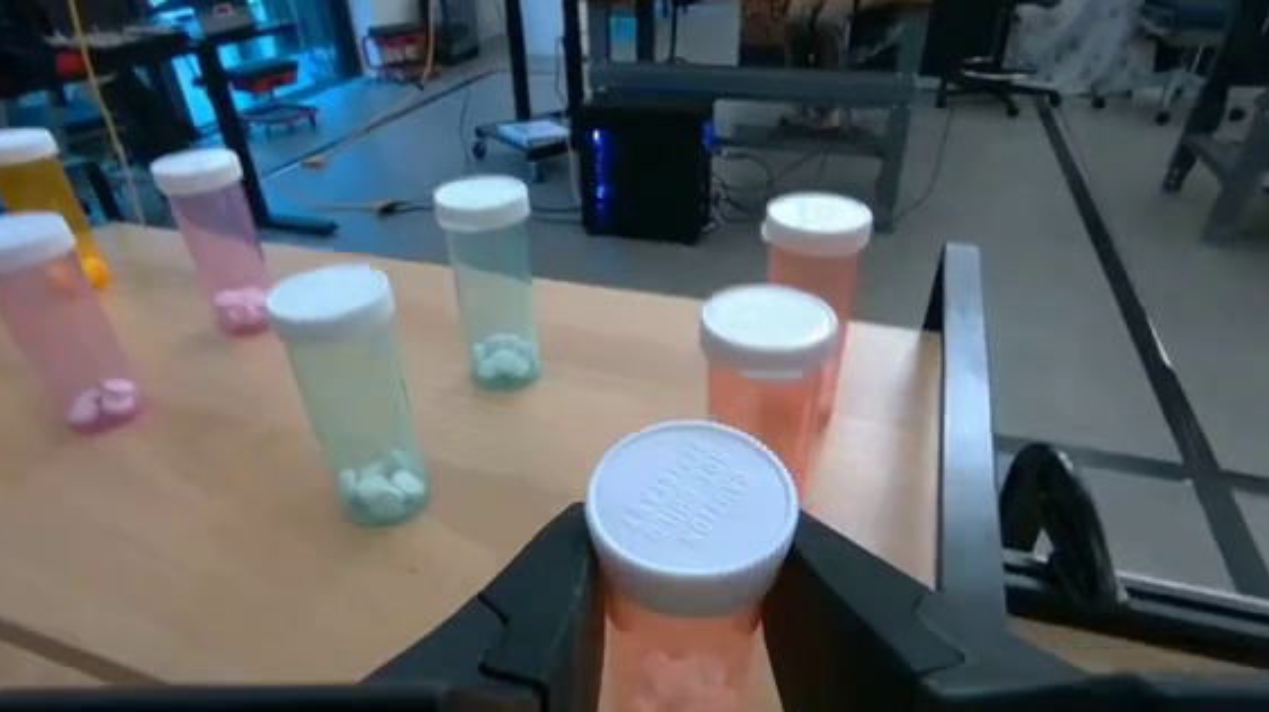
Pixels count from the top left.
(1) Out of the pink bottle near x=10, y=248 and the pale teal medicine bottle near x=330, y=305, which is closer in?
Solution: That would be the pale teal medicine bottle.
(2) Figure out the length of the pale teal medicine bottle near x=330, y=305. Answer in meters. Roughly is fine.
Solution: It's 0.07 meters long.
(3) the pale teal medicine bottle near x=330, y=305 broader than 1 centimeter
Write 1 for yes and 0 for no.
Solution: 1
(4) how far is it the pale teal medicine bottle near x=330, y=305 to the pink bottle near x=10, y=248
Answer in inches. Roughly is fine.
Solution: I get 4 inches.
